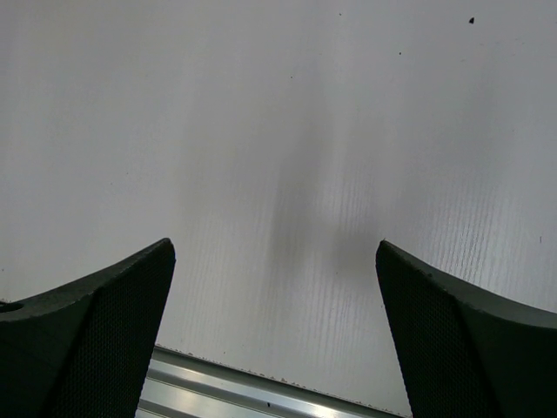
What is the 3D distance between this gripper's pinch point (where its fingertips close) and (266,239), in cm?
12.5

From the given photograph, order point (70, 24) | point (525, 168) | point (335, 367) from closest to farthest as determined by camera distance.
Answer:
point (525, 168)
point (335, 367)
point (70, 24)

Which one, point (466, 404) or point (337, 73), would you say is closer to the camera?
point (466, 404)

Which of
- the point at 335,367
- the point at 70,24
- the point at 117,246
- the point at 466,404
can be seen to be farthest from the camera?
the point at 70,24

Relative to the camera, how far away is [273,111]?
27.4 centimetres

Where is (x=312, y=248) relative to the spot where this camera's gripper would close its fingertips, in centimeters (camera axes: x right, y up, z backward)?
(2.8, -1.3, -11.3)

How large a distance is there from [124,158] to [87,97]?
3.03 inches

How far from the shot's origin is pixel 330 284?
25.9cm

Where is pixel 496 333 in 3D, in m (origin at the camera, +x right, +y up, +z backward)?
(0.041, -0.024, -0.064)

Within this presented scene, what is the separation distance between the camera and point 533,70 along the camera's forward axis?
0.731 feet

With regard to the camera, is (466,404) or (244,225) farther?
(244,225)

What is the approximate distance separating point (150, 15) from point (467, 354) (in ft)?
1.160

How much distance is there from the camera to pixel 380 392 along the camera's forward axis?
0.809 feet

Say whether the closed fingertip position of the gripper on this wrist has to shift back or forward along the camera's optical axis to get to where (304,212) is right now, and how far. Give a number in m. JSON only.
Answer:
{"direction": "forward", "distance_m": 0.116}

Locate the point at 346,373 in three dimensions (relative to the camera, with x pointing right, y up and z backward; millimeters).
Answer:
(50, -123, -254)

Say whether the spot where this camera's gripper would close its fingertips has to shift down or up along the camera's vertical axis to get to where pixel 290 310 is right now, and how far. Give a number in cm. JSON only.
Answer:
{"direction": "down", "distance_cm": 6.2}

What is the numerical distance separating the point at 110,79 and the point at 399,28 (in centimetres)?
26.0

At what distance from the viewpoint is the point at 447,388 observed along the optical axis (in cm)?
8.4

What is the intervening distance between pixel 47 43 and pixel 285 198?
0.300 m

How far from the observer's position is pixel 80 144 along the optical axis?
331 millimetres

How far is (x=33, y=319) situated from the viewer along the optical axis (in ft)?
0.229

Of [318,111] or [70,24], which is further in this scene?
[70,24]

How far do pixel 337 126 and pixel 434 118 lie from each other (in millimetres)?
69

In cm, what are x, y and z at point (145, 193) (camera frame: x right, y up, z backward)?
(-12.1, 1.3, -30.8)

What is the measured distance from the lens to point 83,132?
0.330 metres

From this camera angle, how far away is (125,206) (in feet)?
1.029

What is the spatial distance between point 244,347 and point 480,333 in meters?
0.237
